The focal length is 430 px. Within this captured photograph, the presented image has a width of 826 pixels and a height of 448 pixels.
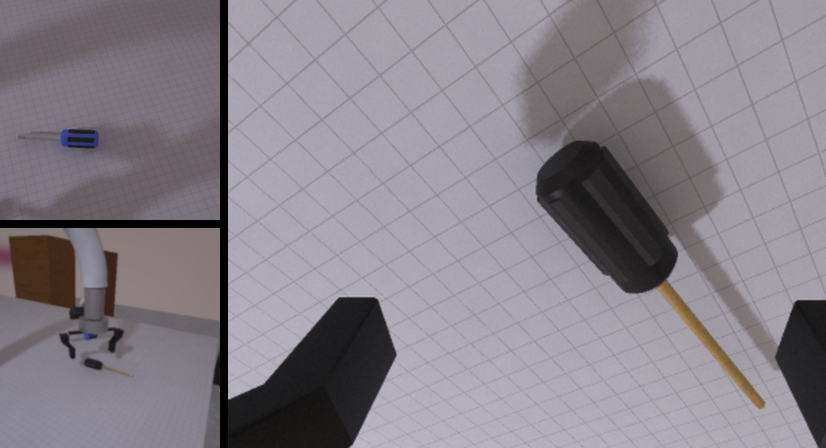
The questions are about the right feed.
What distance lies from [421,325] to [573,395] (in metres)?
0.073

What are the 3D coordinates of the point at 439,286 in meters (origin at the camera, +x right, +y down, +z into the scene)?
(-0.031, 0.023, 0.160)

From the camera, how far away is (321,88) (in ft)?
0.412

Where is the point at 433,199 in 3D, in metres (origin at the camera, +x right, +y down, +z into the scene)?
(-0.028, -0.007, 0.140)

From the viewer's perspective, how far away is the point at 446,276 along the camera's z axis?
0.515ft

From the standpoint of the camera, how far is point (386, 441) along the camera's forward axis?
22.2cm

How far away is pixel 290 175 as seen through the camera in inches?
5.61

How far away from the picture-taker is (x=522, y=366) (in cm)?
17.9

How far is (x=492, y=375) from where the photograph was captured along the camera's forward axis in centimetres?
18.4

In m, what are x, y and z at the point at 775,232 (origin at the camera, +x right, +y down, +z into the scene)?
(0.081, 0.003, 0.129)

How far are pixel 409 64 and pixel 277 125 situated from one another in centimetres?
4.5

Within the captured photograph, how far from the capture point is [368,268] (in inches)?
6.27

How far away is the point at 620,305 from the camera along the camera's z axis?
0.154 metres

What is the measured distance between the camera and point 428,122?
12.6 cm
